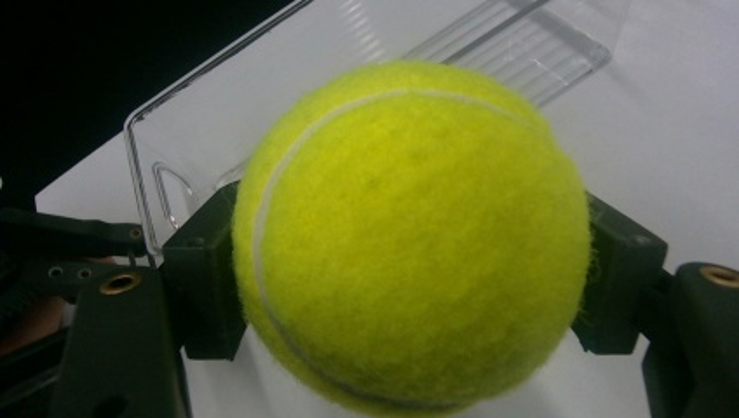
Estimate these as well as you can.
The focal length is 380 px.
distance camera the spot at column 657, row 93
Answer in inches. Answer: Looks like 7.9 in.
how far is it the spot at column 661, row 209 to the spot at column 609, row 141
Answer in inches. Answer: My estimate is 1.7 in.
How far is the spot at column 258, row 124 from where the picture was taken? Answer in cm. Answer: That's 28.2 cm.
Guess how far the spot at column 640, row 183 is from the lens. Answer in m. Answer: The depth is 0.182 m.
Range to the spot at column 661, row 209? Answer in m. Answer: It's about 0.174 m away.
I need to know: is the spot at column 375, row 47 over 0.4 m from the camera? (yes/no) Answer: no
